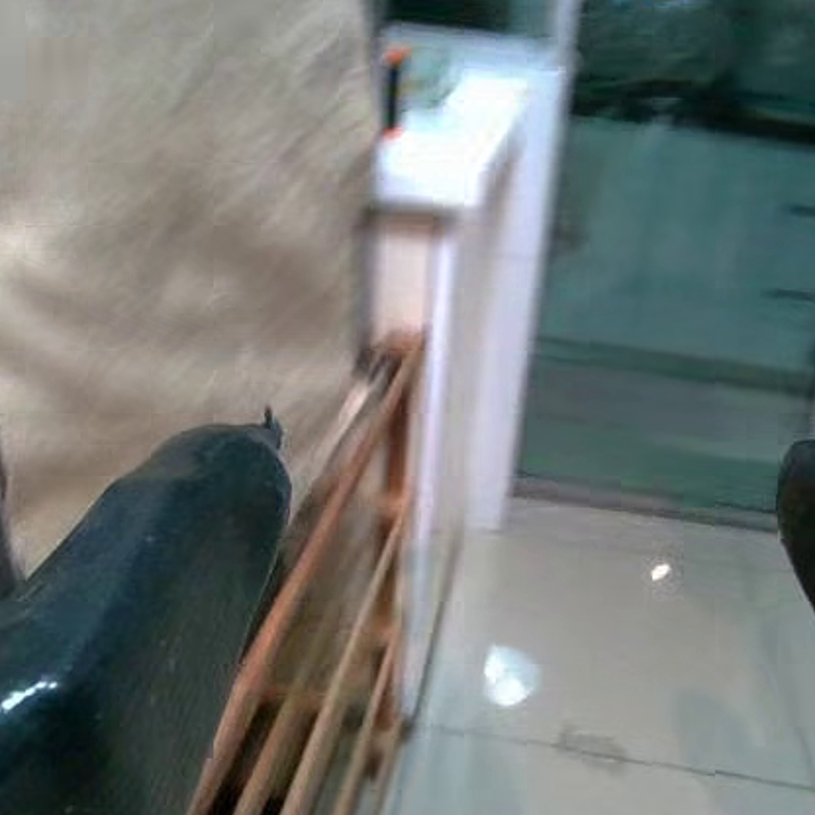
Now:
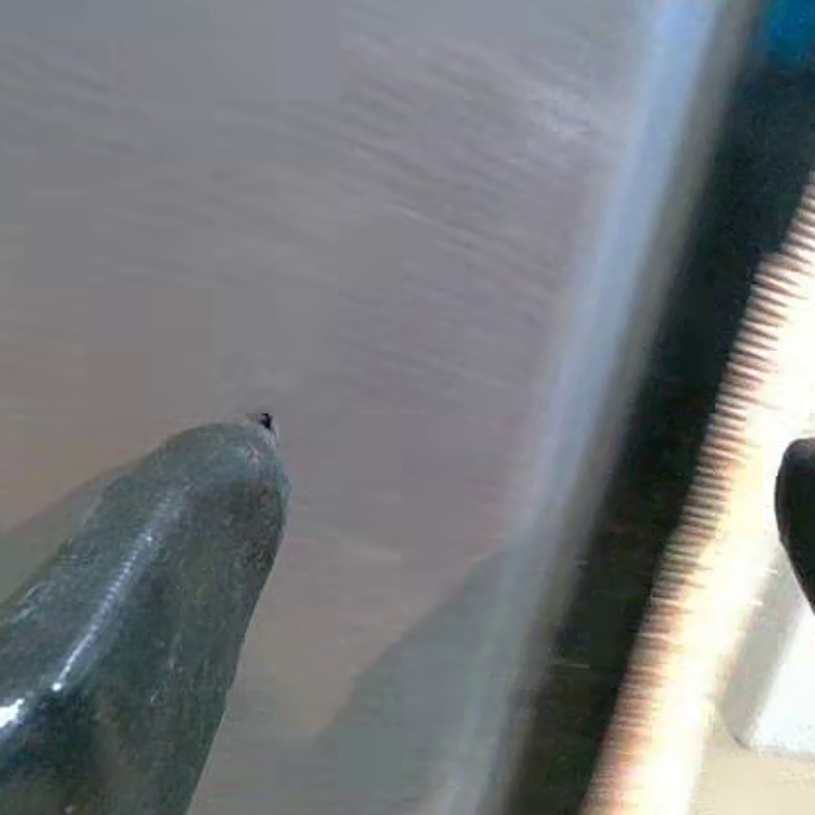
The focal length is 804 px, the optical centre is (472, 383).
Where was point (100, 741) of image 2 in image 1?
on the gripper
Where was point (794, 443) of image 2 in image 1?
on the gripper
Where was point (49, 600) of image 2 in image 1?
on the gripper
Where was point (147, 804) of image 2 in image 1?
on the gripper
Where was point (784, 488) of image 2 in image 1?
on the gripper
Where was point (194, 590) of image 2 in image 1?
on the gripper
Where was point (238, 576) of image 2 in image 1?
on the gripper
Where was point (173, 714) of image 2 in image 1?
on the gripper
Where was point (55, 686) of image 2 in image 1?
on the gripper
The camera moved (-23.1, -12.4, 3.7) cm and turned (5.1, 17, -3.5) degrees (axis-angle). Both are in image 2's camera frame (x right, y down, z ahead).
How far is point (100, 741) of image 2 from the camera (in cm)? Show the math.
Same point in image 1: it moves with the camera, so can't triangulate
Estimated depth ≈ 5.8 cm
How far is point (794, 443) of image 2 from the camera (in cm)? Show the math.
Same point in image 1: it moves with the camera, so can't triangulate
Estimated depth ≈ 9.9 cm
